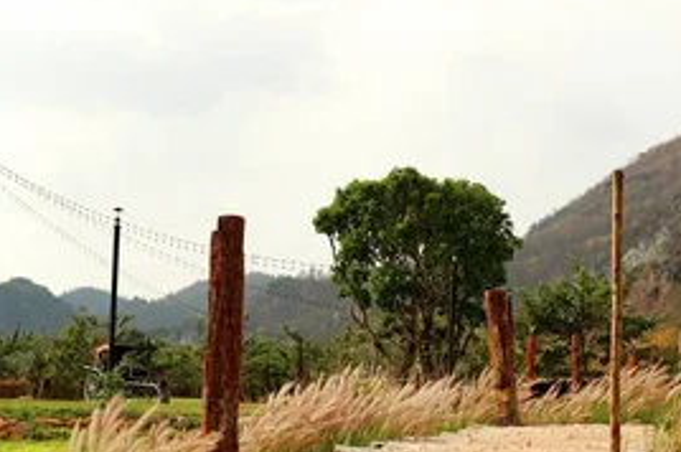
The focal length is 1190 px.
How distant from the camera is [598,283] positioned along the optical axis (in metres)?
27.0

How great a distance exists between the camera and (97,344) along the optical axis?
34.7 metres

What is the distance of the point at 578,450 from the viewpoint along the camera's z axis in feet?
28.1

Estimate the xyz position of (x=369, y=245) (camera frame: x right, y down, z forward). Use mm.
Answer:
(815, 530, 32742)

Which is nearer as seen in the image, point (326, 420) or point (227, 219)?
point (227, 219)

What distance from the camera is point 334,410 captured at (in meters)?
8.81

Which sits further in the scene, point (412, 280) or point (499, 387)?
point (412, 280)

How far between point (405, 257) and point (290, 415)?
24.1m

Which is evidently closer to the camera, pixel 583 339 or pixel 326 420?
pixel 326 420

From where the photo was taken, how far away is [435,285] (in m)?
31.9

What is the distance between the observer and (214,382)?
21.7 feet

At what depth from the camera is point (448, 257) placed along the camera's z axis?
3212 centimetres

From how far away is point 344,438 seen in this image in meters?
9.07

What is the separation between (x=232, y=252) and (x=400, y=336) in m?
26.0

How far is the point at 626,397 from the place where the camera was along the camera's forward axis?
12.9 meters

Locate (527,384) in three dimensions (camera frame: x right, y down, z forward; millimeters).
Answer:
(2423, 2066, 15286)

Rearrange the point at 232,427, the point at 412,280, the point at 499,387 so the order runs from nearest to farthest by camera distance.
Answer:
the point at 232,427
the point at 499,387
the point at 412,280

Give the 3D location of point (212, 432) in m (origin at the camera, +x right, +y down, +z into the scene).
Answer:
(-0.68, 1.11, 6.47)

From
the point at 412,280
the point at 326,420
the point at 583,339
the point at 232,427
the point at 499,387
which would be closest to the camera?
the point at 232,427

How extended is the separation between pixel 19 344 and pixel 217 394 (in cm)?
2971

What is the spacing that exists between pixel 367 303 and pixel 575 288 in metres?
7.22

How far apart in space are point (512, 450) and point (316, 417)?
4.69 feet

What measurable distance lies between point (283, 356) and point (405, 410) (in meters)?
20.4
